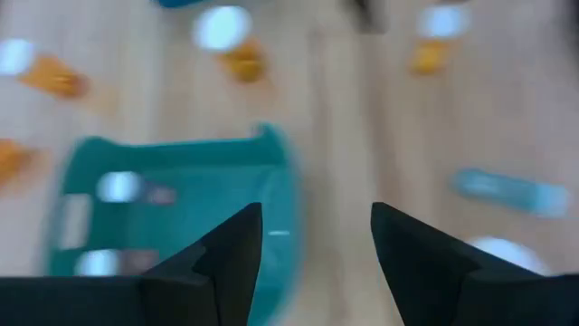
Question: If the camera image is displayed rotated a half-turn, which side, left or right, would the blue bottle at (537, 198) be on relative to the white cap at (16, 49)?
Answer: Left.

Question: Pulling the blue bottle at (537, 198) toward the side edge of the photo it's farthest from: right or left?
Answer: Left.

